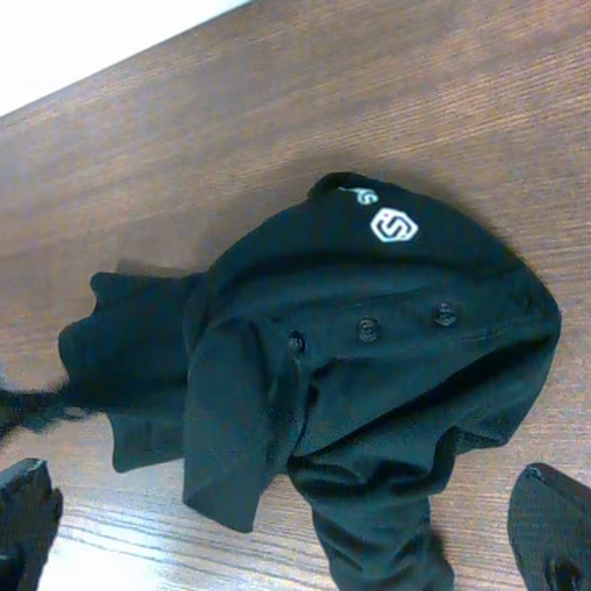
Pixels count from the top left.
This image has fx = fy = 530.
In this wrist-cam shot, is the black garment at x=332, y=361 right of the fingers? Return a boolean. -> true
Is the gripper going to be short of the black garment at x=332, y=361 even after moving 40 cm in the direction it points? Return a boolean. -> false
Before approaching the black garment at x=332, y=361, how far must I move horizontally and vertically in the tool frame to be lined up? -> right by 2.6 cm; down by 8.7 cm
